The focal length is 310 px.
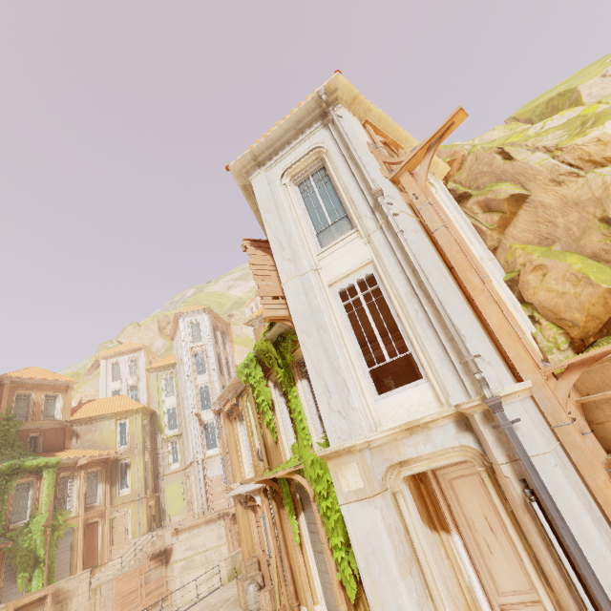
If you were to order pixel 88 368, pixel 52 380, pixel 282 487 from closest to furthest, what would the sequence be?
pixel 282 487 < pixel 52 380 < pixel 88 368

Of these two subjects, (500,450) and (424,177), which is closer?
(500,450)

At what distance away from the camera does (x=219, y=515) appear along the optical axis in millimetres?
25359

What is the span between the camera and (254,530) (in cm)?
1436

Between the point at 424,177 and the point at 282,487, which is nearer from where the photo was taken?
the point at 424,177

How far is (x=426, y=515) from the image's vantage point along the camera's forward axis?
6934mm

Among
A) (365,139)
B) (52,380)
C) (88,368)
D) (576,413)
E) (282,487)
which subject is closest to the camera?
(576,413)

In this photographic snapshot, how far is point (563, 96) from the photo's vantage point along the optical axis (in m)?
12.4

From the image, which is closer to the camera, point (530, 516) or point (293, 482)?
point (530, 516)

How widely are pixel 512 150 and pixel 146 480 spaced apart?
3875 cm

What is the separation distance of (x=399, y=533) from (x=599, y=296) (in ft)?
22.0

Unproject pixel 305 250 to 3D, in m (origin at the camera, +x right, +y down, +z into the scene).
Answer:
(0.01, -1.40, 7.78)

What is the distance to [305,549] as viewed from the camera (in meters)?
10.5

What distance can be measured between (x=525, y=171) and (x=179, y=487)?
1503 inches

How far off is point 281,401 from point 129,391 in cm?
3769

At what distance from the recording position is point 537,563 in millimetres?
4293

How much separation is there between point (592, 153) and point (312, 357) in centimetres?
884

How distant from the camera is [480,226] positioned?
10.5m

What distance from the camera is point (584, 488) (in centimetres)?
431

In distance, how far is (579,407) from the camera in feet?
19.7

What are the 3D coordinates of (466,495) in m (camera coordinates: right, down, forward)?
(3.64, 4.31, 6.91)

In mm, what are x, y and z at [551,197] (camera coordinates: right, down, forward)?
(6720, -2962, 8352)

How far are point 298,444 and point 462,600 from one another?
559 cm
